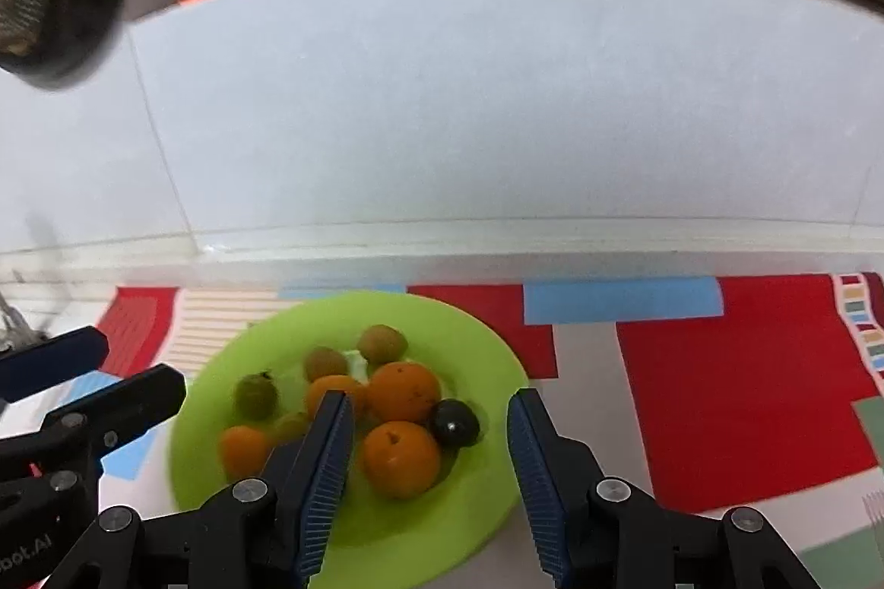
What's the minimum gripper opening that fits around the dark purple fruit @ (454, 426)? Measure in millimetres. Digits only.
Answer:
26
Which is closer: the lime-green plate, the dark purple fruit @ (454, 426)?
Answer:
lime-green plate
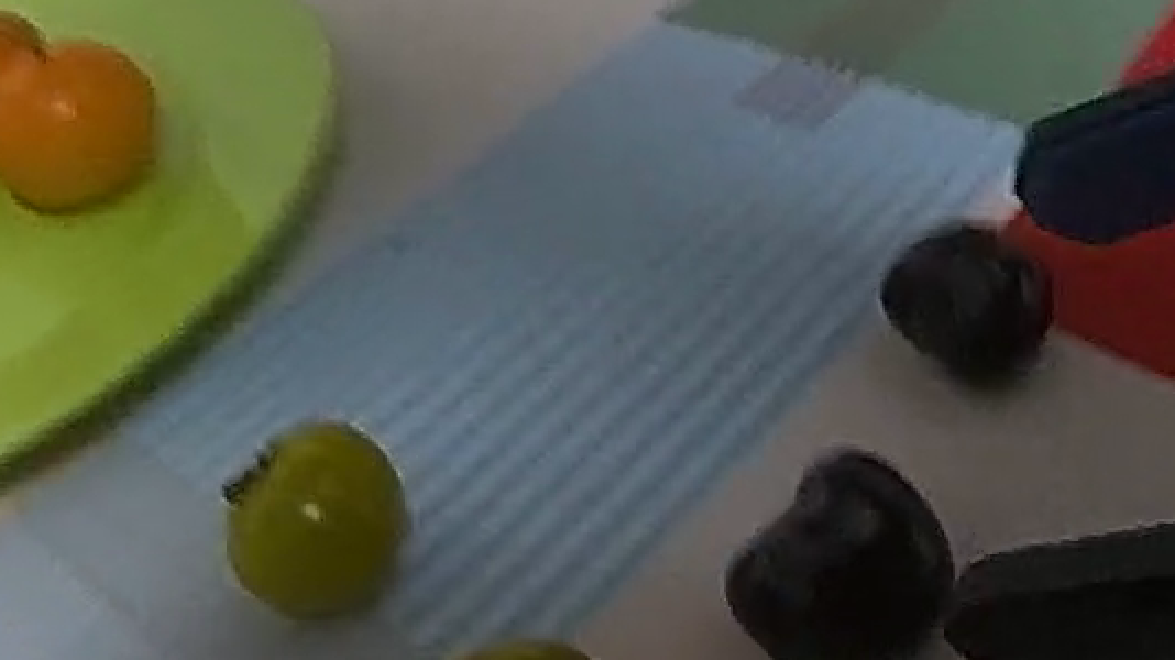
What's the minimum gripper opening that fits around the green fruit @ (320, 513)? Measure in millimetres. Digits only.
Answer:
26
Which is closer: the green plate, the dark fruit @ (846, 584)?
Answer:
dark fruit
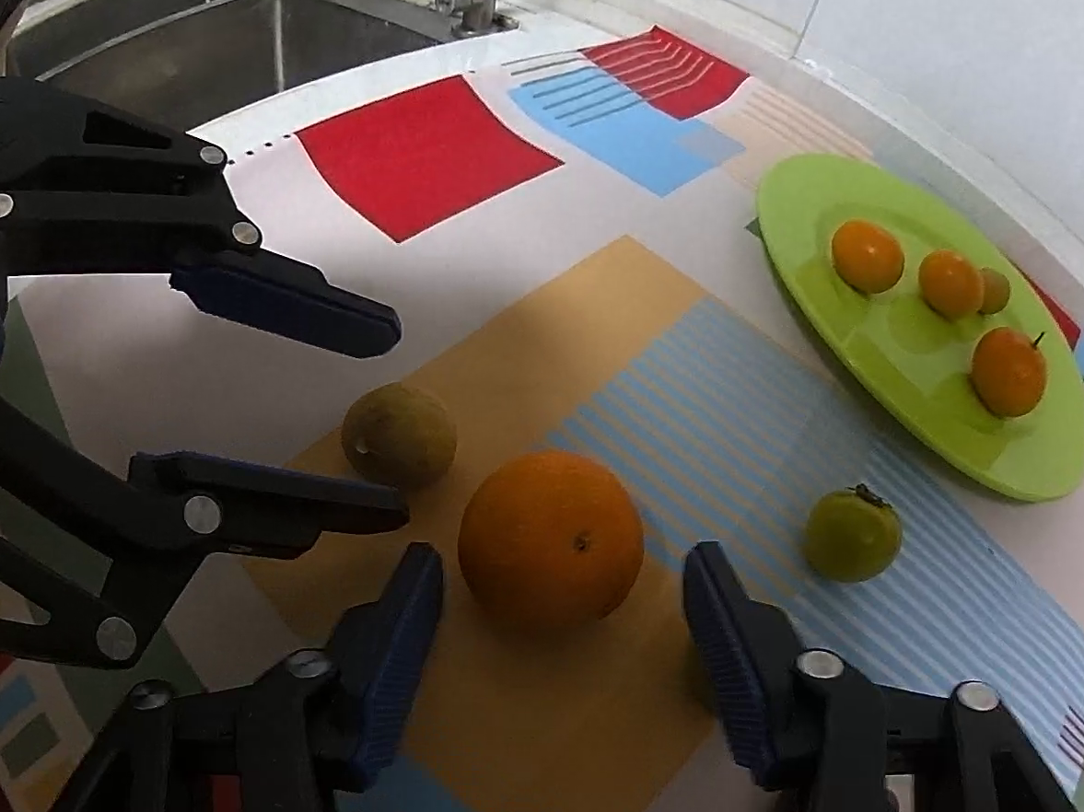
What's the minimum gripper opening that fits around the orange @ (552, 543)? Measure in millimetres. Digits only.
Answer:
40
Which is closer: the small green fruit @ (854, 531), the orange @ (552, 543)?
Answer:
orange
